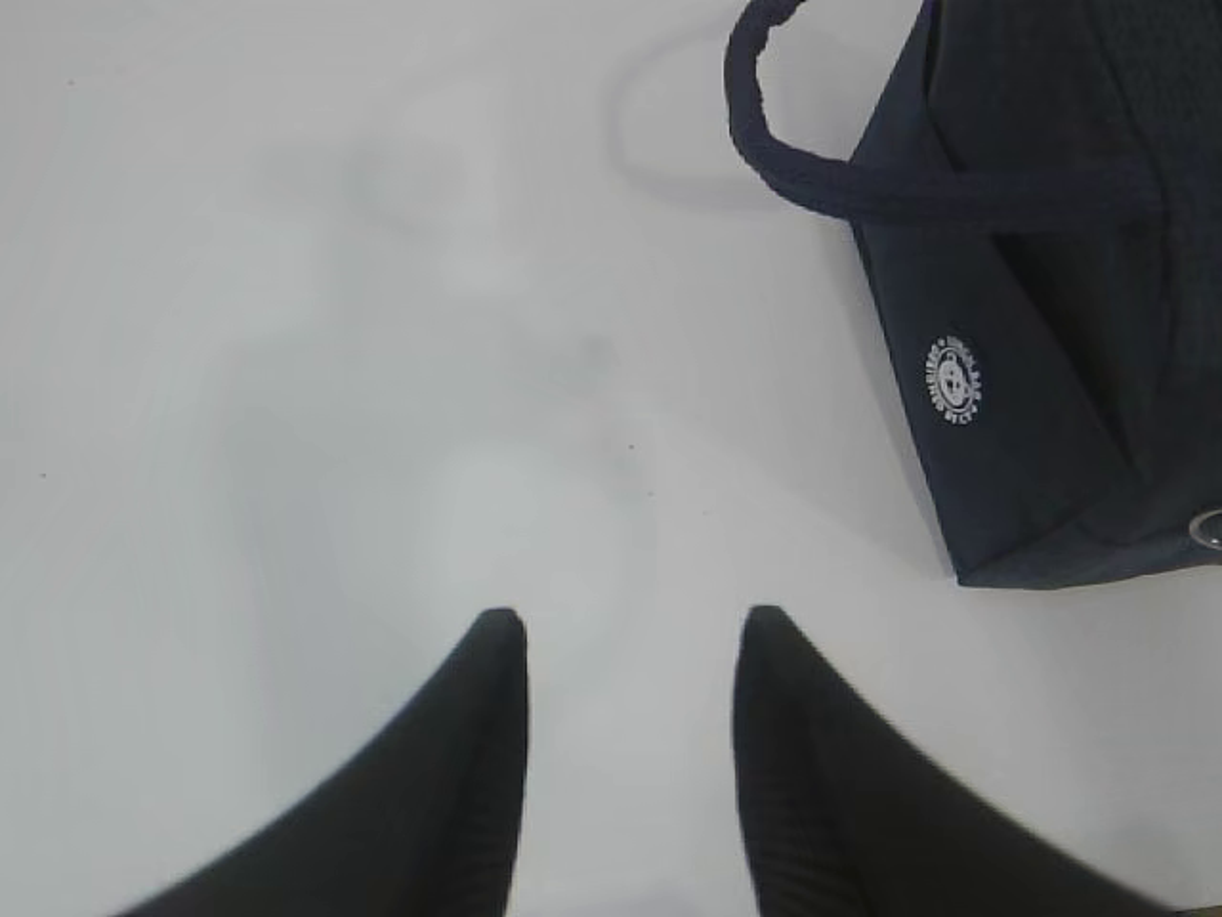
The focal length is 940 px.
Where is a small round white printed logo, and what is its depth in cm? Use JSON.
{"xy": [951, 377], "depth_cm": 36.3}
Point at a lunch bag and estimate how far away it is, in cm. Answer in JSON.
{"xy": [1028, 191], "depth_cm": 24.8}
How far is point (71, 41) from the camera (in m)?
0.561
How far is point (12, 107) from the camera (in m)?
0.542
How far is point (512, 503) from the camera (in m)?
0.423
